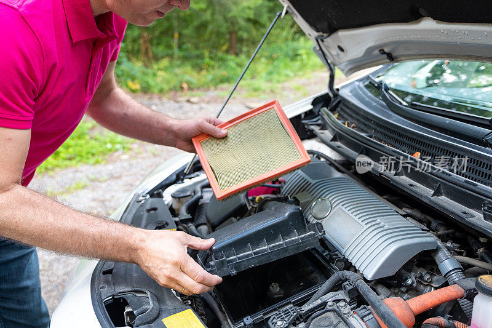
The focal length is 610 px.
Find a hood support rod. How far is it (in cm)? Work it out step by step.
Pixel: (241, 76)
Opposite edges: (183, 176), (284, 7)
Size in the image = sqrt((284 - 183)^2 + (176 - 7)^2) = 197 px
Real size: about 58.7 cm
Distance from the camera = focal length * real size / size in the image = 610 * 58.7 / 197 = 181.8 cm
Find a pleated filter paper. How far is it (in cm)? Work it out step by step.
Pixel: (251, 151)
Opposite edges: (205, 171), (295, 132)
Size in the image = sqrt((295 - 205)^2 + (171 - 132)^2) = 98 px
Real size: about 25.1 cm
Distance from the camera = focal length * real size / size in the image = 610 * 25.1 / 98 = 156.2 cm
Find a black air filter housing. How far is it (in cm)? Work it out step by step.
Pixel: (261, 239)
Opposite edges: (199, 261), (318, 223)
Size in the image = sqrt((318 - 199)^2 + (261 - 223)^2) = 125 px
Real size: about 28.5 cm
Distance from the camera = focal length * real size / size in the image = 610 * 28.5 / 125 = 139.1 cm
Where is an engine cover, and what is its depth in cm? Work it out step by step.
Pixel: (357, 220)
Opposite edges: (293, 172), (408, 260)
Size in the image = sqrt((408 - 293)^2 + (260 - 172)^2) = 145 px
Real size: about 34.8 cm
Distance from the camera = focal length * real size / size in the image = 610 * 34.8 / 145 = 146.4 cm
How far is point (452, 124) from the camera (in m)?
1.525
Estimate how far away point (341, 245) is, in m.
1.452
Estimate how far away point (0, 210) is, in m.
1.241
